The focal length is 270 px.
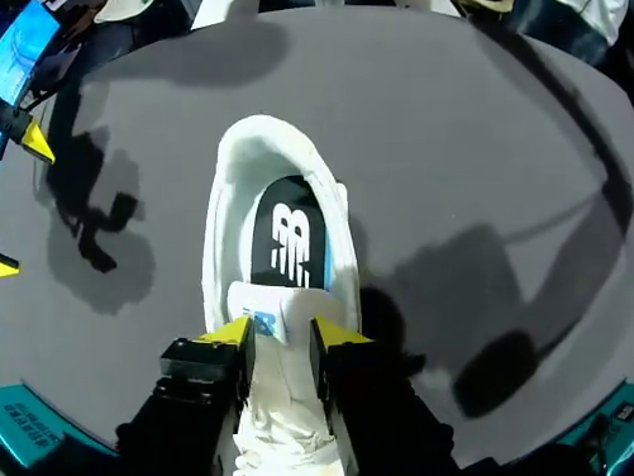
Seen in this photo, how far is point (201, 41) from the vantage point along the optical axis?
0.27 m

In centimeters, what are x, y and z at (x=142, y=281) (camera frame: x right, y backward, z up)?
(-17.5, -22.8, -4.8)

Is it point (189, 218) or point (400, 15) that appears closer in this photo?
point (189, 218)

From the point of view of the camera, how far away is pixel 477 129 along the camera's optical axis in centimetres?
23.1

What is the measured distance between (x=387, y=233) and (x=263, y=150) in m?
0.13

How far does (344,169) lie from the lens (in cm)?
23.3

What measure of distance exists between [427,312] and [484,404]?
0.13 metres

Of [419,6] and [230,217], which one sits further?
[419,6]

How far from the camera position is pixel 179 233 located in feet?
0.77

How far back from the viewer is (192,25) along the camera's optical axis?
55.7 cm

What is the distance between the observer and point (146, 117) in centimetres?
25.8

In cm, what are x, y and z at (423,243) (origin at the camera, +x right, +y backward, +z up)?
(9.2, -21.9, -0.6)

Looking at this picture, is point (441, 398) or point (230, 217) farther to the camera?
point (441, 398)

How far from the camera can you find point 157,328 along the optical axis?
22.0cm

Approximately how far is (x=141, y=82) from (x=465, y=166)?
0.42 meters

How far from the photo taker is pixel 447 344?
205 mm

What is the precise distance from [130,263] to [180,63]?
26.5cm

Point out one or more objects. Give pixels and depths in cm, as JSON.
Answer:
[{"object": "white tongue", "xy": [267, 319], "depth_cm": 12.7}, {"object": "shoe", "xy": [230, 209], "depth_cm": 14.9}, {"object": "dark insole", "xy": [284, 233], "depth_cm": 18.0}]
